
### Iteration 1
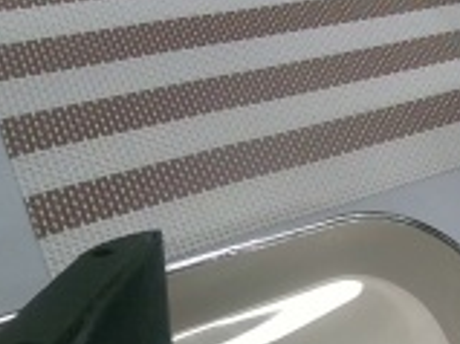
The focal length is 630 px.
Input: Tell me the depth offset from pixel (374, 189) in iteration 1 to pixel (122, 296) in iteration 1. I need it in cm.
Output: -9.5 cm

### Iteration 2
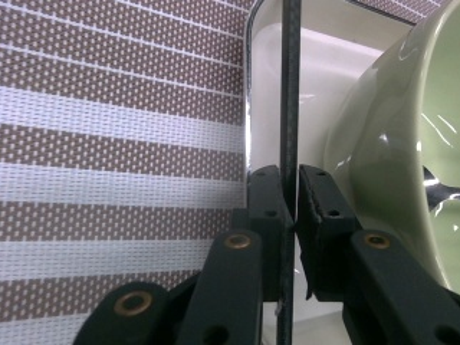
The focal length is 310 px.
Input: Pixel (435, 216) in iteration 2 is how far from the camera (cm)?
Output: 14.9 cm

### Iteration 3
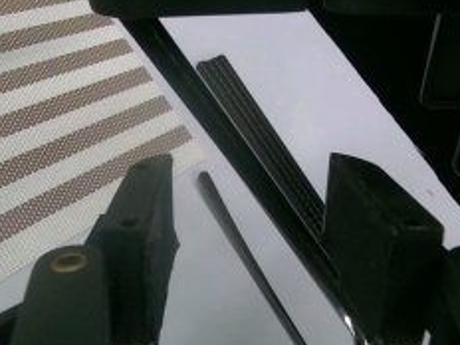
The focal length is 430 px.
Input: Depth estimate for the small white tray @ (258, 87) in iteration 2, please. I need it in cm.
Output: 12.9 cm
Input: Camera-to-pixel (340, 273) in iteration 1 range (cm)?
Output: 15.0 cm

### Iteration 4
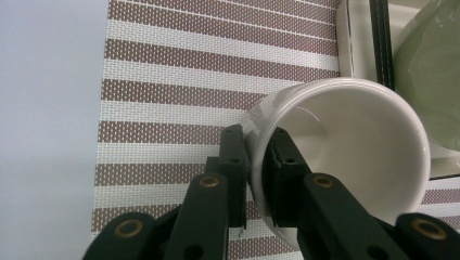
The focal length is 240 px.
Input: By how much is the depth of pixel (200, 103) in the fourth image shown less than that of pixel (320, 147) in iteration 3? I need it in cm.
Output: 18.4 cm
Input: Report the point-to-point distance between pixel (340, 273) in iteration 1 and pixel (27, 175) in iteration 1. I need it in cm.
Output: 7.9 cm
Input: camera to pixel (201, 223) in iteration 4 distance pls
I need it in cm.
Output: 5.6 cm
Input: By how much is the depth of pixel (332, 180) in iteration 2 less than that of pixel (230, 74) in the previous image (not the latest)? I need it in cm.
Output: 21.1 cm
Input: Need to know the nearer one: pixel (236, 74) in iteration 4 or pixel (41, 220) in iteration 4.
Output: pixel (41, 220) in iteration 4
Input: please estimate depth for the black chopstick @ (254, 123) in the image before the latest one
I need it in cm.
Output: 29.2 cm
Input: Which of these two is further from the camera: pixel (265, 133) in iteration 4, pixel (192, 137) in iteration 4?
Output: pixel (192, 137) in iteration 4
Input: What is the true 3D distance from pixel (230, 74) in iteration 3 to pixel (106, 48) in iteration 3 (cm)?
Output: 8.7 cm
